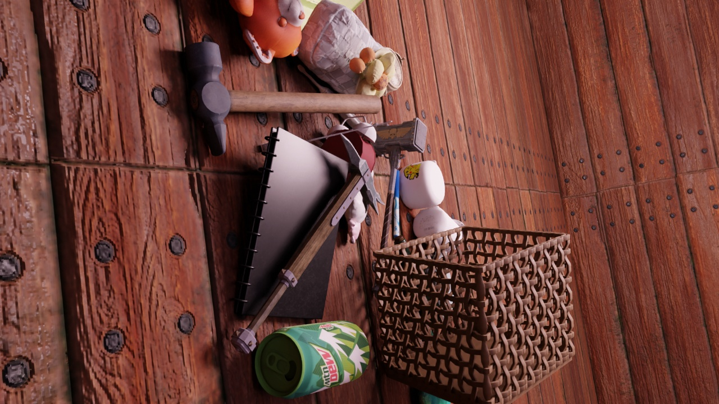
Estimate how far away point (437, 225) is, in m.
1.058
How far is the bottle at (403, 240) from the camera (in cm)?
96.7
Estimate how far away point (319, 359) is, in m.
0.615
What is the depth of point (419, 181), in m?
1.028
